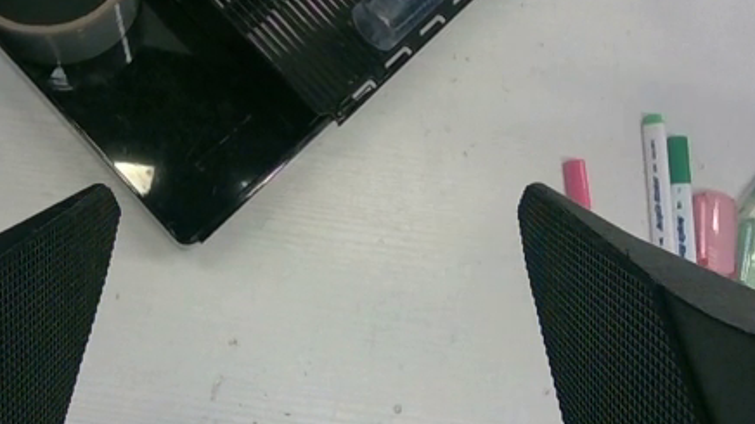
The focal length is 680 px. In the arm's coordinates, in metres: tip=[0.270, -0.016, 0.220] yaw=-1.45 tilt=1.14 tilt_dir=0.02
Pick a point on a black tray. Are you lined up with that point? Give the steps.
Black tray: pixel (137, 173)
Spot straight below the gripper: (235, 280)
Error right in the image ≈ -0.052 m
Error up in the image ≈ 0.053 m
Image right, in the arm's axes = (cos(yaw), sin(yaw)) = (cos(-1.45), sin(-1.45)) = (0.121, -0.993)
Image up, in the arm's axes = (-sin(yaw), cos(yaw)) = (0.993, 0.121)
Move = error right × image right + error up × image up = -0.052 × (0.121, -0.993) + 0.053 × (0.993, 0.121) = (0.046, 0.058) m
New position = tip + move = (0.270, -0.016) + (0.046, 0.058) = (0.316, 0.042) m
Distance to move = √(0.046² + 0.058²) = 0.074 m
Lined up (within 0.02 m)? 0.074 ≥ 0.02, so no
